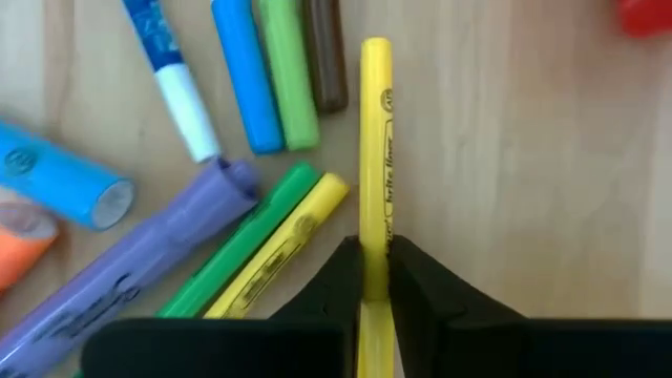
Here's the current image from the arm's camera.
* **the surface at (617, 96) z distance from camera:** 4.4 inches
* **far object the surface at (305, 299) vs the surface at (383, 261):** the surface at (383, 261)
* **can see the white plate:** 0
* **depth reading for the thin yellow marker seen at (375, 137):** 3.7 inches
